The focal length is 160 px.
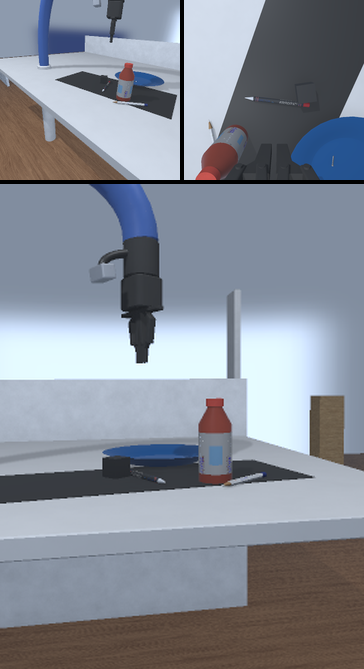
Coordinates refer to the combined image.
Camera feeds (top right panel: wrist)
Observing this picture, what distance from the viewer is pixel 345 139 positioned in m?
0.34

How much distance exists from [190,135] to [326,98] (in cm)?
31.9

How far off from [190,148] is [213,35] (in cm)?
26.1

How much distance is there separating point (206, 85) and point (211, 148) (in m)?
0.15

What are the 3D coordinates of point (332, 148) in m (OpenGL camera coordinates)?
(0.132, -0.131, -0.348)

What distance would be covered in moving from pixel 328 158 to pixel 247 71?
26.6cm

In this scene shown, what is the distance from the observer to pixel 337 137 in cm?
34.3

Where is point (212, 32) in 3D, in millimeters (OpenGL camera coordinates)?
(-128, 119, -330)

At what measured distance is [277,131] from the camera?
0.35 metres

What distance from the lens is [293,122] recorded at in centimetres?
34.8

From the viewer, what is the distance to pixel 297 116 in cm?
34.5

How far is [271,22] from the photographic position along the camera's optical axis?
32.0 centimetres

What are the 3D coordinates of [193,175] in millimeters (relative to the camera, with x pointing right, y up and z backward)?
(-191, -202, -377)

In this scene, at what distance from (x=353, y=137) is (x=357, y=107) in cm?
6.8

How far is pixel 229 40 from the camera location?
33.0cm

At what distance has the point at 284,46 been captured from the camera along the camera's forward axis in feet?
1.07

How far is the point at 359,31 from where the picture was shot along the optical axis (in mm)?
315
